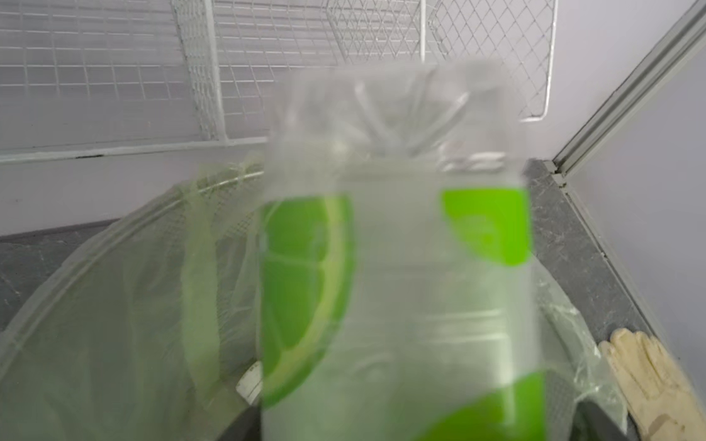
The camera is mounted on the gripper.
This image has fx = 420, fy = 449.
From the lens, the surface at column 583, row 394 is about 208 millimetres away.
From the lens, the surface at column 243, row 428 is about 90 millimetres away.
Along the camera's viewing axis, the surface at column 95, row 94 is 375 millimetres out.
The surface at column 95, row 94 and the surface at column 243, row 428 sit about 366 millimetres from each other.
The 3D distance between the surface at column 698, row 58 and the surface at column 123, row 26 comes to 701 millimetres.
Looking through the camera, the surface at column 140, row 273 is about 217 millimetres away.
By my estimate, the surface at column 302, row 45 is 392 millimetres from the camera.
